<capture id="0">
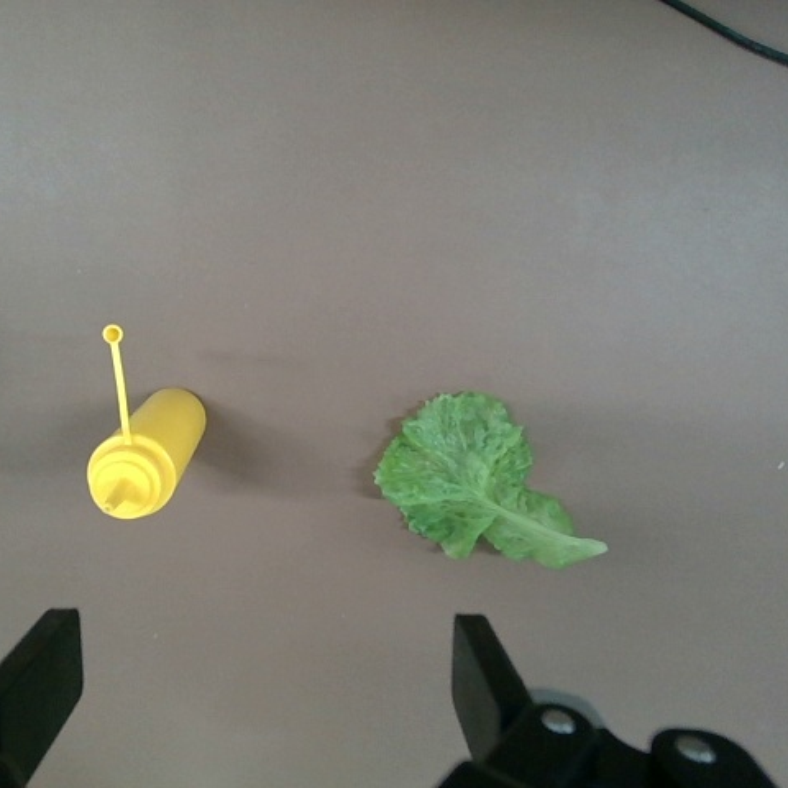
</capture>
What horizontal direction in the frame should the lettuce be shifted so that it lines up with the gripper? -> left
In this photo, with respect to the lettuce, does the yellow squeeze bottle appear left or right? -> left
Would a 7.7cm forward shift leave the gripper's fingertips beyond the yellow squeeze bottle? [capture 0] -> no
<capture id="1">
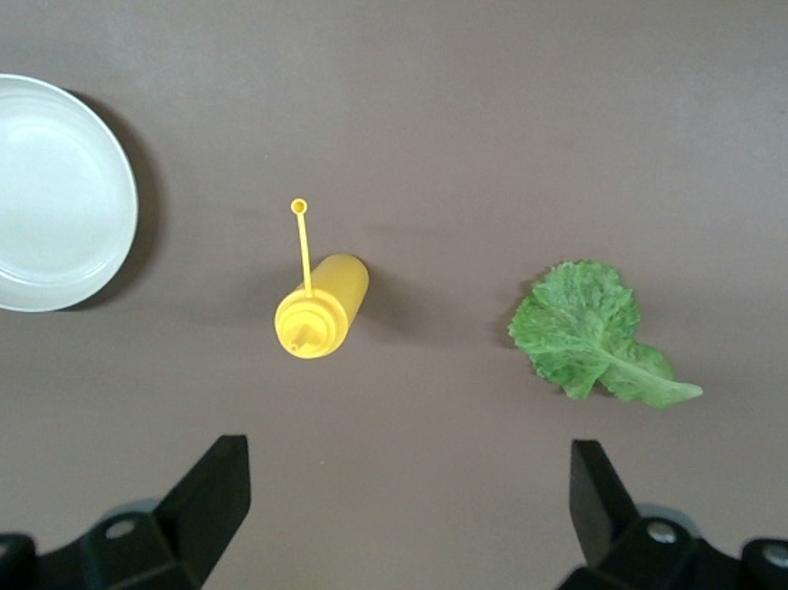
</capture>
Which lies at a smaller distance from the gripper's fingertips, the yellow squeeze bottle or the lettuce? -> the yellow squeeze bottle
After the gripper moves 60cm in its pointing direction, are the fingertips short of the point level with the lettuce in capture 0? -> no
